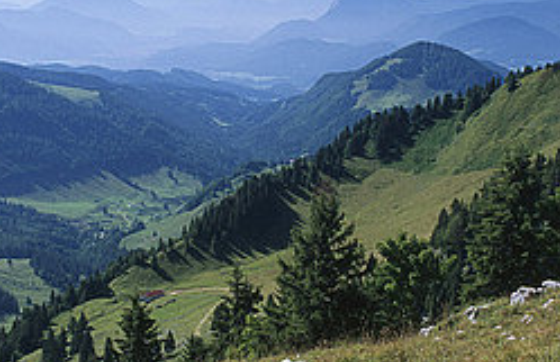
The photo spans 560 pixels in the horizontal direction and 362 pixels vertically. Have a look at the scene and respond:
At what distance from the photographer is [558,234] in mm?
40550

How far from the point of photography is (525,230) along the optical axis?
126ft

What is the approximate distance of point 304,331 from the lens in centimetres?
3648

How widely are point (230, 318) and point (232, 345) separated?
14.7 m

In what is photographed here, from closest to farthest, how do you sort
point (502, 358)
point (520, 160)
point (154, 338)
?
point (502, 358)
point (520, 160)
point (154, 338)

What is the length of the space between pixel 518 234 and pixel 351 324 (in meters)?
12.3

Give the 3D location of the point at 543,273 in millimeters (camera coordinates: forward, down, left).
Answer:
(39794, 5878, -17141)

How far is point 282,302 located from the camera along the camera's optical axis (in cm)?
4369

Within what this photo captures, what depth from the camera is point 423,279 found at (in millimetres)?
41399

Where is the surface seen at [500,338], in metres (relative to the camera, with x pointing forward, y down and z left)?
(17.31, 4.34, -6.17)

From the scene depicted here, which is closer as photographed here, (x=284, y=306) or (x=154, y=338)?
(x=284, y=306)

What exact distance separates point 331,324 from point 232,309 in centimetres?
3245

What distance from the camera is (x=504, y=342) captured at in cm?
1624

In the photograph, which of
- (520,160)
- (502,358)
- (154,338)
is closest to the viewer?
(502,358)

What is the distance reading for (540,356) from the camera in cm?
1391

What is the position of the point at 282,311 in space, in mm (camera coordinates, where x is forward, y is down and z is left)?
(42731, 8892, -164)

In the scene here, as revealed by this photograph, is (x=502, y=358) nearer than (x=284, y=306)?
Yes

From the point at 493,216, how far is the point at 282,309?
1566cm

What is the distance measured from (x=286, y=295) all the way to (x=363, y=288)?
5.44 m

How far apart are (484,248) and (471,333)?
21.5m

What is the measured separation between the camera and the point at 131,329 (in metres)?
52.1

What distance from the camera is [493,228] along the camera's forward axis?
39.2 m
